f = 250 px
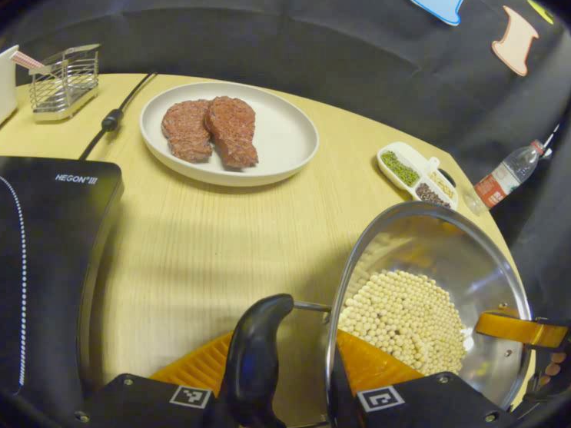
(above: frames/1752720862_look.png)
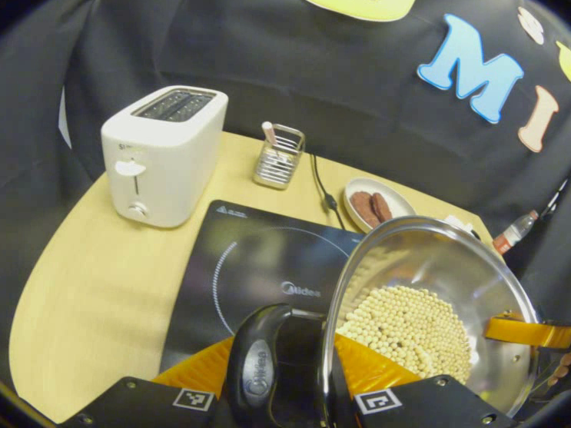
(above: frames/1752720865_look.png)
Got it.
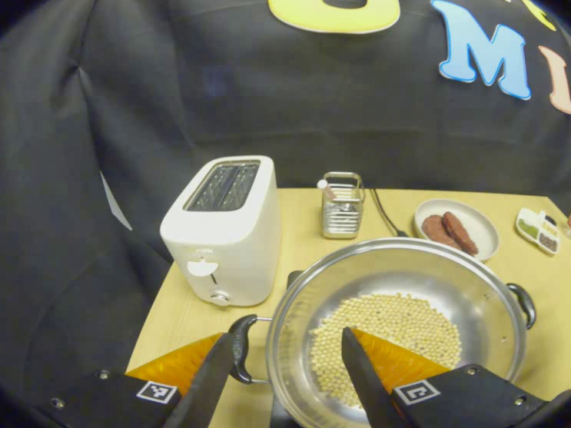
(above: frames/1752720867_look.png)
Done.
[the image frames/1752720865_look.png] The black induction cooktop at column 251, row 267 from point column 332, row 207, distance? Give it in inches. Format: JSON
{"value_in": 10.1}
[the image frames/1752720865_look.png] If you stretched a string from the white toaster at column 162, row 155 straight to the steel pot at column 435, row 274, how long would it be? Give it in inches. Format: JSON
{"value_in": 13.5}
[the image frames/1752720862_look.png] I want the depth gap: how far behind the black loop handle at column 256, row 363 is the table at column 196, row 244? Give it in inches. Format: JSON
{"value_in": 4.0}
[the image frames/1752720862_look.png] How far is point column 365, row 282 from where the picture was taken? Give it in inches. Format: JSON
{"value_in": 8.2}
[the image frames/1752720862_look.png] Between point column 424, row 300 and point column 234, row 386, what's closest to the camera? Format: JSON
{"value": "point column 234, row 386"}
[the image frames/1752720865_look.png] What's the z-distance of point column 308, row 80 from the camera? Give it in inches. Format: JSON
{"value_in": 20.5}
